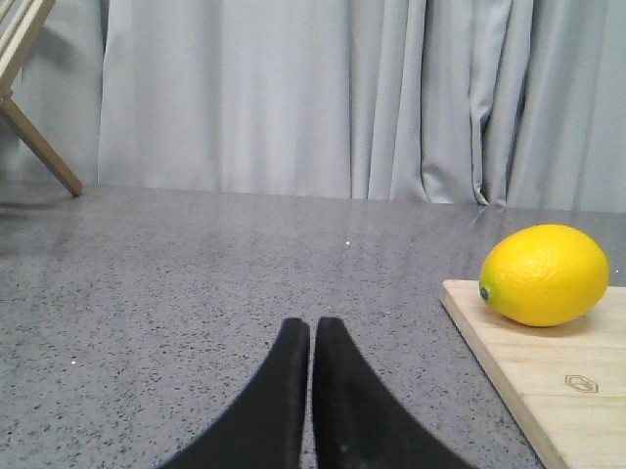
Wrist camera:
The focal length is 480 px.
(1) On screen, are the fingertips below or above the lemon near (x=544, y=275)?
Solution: below
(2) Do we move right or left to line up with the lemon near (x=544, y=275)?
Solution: right
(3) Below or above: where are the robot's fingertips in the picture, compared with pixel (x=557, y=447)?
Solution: above
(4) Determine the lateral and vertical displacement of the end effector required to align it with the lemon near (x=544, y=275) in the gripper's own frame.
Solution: right by 14.7 centimeters and down by 7.0 centimeters
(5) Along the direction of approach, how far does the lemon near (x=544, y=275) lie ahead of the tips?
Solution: roughly 17.2 centimeters
